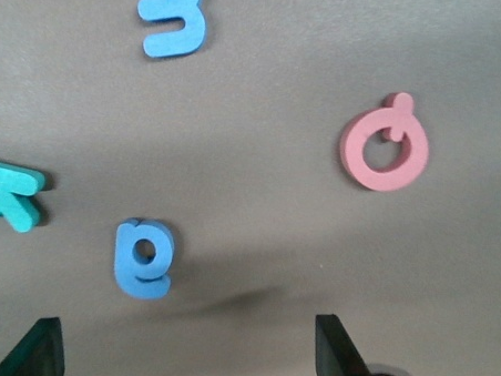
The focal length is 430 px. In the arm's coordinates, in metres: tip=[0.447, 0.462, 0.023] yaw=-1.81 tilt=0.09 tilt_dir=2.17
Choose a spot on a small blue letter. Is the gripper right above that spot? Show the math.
Small blue letter: at (141, 275)
Going straight down, the gripper lands at: (197, 288)
Gap right in the image ~ -0.023 m
Gap up in the image ~ 0.010 m
Image right, in the arm's axes = (cos(yaw), sin(yaw)) = (cos(-1.81), sin(-1.81)) = (-0.237, -0.972)
Image up, in the arm's axes = (-sin(yaw), cos(yaw)) = (0.972, -0.237)
Move = gap right * image right + gap up * image up = -0.023 * (-0.237, -0.972) + 0.010 * (0.972, -0.237) = (0.015, 0.020) m
Goal = tip + move = (0.447, 0.462) + (0.015, 0.020) = (0.462, 0.482) m
Distance to move = sqrt(0.015**2 + 0.020**2) = 0.025 m
Lined up (within 0.02 m)? 0.025 >= 0.02, so no
